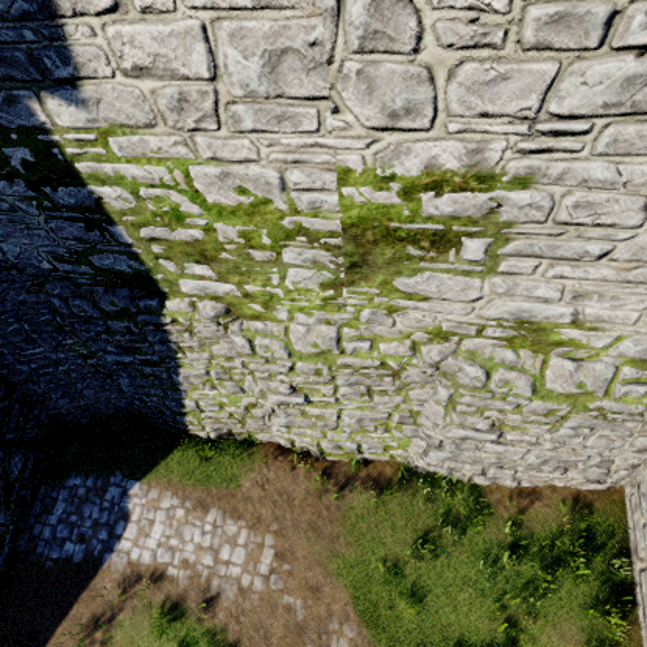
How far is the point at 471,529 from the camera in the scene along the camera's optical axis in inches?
465

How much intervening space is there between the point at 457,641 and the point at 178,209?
10.4 metres

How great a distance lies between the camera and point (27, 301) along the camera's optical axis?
9.34 meters

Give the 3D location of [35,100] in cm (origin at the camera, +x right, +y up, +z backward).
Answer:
(-301, 233, -477)

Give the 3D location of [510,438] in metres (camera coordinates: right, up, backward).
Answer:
(3.58, -2.20, -10.35)

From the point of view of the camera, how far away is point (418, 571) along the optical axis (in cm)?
1156

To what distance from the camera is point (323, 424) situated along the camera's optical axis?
450 inches

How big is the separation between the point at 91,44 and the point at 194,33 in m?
1.02

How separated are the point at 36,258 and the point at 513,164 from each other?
7463 mm

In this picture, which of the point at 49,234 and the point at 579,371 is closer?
the point at 49,234

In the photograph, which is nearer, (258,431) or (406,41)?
(406,41)

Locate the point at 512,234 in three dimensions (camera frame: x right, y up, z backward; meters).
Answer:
(2.07, 1.02, -5.76)

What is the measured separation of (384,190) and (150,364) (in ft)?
23.9

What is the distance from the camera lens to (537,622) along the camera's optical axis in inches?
438

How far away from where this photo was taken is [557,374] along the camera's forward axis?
8.49 m

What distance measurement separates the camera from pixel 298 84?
4246mm

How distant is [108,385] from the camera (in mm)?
11894

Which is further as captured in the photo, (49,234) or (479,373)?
(479,373)

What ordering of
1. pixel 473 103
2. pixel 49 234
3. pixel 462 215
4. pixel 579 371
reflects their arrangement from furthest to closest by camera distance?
pixel 579 371 → pixel 49 234 → pixel 462 215 → pixel 473 103

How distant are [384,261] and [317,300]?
64.3 inches

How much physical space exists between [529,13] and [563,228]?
2.60 meters

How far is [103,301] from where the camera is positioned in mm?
8802

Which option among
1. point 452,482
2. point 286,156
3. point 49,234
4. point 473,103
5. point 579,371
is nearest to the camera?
point 473,103
